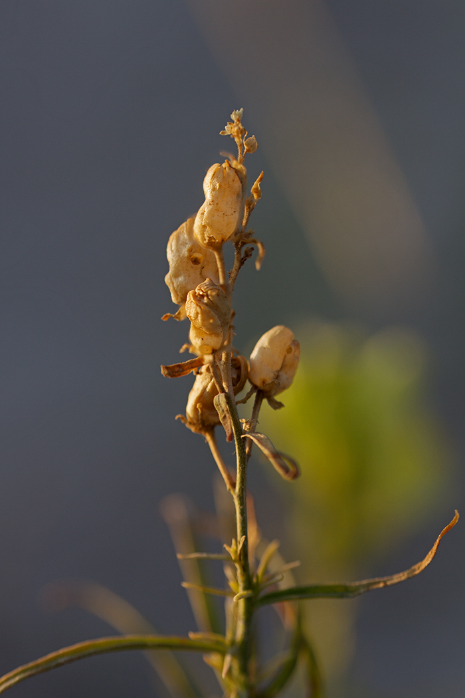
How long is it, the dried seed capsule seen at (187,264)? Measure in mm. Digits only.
11
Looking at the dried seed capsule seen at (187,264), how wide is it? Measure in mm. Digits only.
5
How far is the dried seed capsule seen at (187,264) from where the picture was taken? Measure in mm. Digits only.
67
